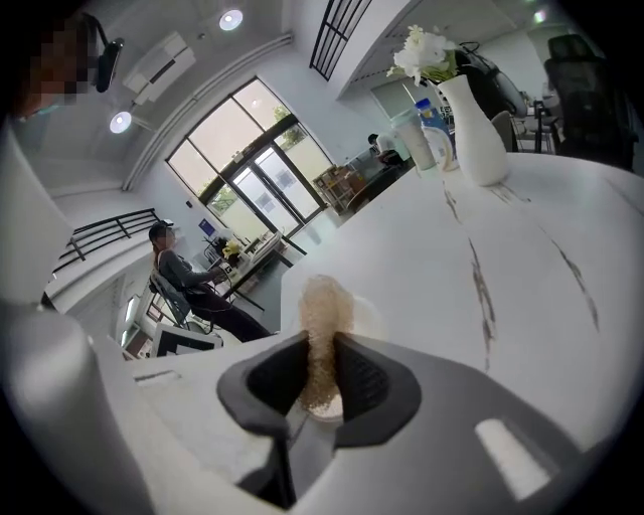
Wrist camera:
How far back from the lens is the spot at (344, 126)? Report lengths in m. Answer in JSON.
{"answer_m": 3.35}
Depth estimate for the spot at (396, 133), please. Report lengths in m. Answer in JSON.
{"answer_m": 0.37}
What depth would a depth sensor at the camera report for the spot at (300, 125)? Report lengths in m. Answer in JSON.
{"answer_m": 3.43}
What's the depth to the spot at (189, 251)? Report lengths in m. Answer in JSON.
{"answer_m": 3.52}
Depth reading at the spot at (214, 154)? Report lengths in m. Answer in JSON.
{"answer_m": 3.16}
